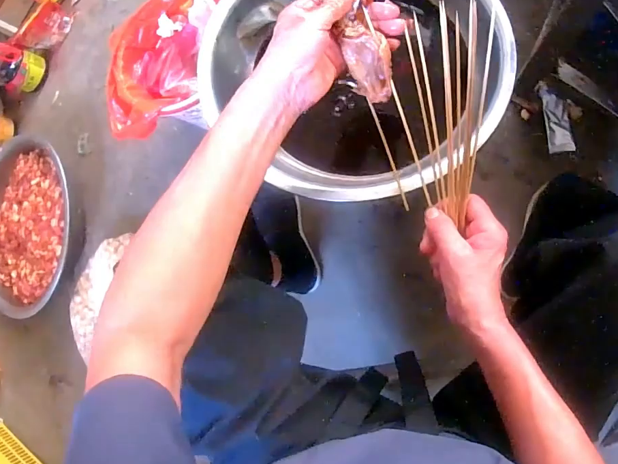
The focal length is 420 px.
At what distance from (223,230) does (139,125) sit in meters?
0.425

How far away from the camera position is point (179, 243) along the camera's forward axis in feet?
0.954

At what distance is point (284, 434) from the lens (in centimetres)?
36.4

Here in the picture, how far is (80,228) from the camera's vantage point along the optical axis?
0.879 meters

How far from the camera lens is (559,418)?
0.290 m

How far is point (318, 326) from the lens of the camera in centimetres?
80.4

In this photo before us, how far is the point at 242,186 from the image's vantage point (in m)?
0.324

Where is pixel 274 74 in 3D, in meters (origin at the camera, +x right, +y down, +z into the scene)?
(-0.029, -0.124, 0.314)

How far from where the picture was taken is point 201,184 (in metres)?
0.303

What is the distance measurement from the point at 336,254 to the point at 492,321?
1.620 ft

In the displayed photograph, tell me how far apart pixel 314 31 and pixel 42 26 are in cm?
100.8

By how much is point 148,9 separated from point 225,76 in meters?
0.321

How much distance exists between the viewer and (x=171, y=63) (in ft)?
2.182

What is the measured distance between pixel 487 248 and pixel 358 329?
1.575ft

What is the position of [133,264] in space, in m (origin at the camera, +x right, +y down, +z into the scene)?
(-0.125, 0.021, 0.277)

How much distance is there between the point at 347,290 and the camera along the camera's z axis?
2.602ft

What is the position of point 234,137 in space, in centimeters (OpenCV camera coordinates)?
(-5.7, -7.2, 31.1)
